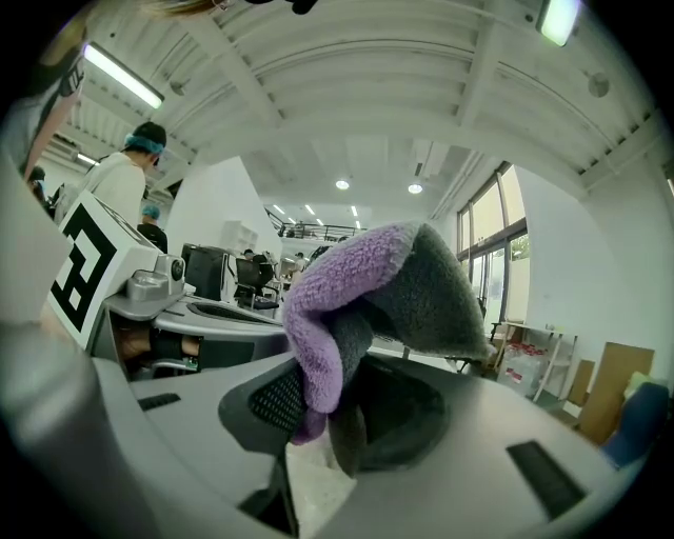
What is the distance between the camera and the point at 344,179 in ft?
16.355

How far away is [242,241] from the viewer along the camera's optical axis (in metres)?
3.431

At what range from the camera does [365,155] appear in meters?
4.004

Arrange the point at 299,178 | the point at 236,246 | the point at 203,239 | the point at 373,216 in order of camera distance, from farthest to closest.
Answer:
the point at 373,216, the point at 299,178, the point at 236,246, the point at 203,239

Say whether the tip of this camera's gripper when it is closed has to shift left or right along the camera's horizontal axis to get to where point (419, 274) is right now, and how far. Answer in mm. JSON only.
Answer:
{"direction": "right", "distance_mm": 46}

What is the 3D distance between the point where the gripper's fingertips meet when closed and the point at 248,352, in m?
0.055

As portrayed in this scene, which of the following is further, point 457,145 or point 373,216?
point 373,216

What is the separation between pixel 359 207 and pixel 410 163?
2514 mm

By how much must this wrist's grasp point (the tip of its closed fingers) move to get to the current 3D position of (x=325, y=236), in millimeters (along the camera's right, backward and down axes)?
(-428, -6096, -1491)

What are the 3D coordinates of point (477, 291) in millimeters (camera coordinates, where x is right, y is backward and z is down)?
(3681, -3321, 491)

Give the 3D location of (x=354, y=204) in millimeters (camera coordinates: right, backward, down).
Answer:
(685, -5871, -2643)

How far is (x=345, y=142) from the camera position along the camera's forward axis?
369.6cm

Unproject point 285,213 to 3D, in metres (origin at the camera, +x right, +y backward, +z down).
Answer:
(-2.179, -6.364, -2.537)

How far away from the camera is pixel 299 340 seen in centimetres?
6.4

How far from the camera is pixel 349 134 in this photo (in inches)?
48.97

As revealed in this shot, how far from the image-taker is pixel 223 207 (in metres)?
2.779

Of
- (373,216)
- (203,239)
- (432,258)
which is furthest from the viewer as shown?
(373,216)

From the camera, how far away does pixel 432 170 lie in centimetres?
382.7

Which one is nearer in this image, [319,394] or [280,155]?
[319,394]

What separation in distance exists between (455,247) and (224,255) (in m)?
6.334

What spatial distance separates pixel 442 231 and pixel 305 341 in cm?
685.3

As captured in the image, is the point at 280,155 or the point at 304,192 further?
the point at 304,192

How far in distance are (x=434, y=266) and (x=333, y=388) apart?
77 mm

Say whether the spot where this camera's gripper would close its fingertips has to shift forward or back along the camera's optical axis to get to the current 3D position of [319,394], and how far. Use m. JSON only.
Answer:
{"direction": "back", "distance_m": 0.039}

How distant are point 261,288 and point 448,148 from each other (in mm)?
5338

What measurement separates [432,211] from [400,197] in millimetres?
1440

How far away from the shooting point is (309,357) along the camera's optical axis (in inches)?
2.62
